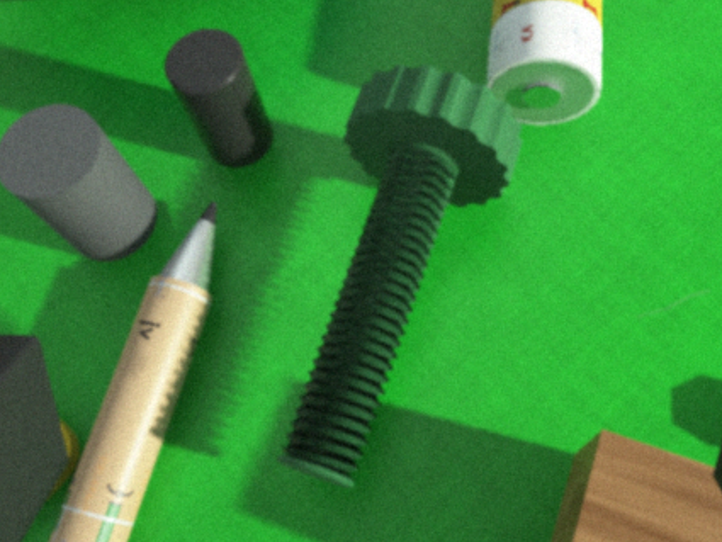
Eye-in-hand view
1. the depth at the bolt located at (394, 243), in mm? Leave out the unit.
184
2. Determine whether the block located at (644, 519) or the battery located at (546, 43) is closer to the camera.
block
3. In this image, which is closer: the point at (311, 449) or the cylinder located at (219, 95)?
point at (311, 449)
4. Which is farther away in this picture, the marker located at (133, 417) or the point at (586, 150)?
point at (586, 150)
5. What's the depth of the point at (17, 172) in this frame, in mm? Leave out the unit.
193
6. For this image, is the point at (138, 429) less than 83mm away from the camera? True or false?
False.
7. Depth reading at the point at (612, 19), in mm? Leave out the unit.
243
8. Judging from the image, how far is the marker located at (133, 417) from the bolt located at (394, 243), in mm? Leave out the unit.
81
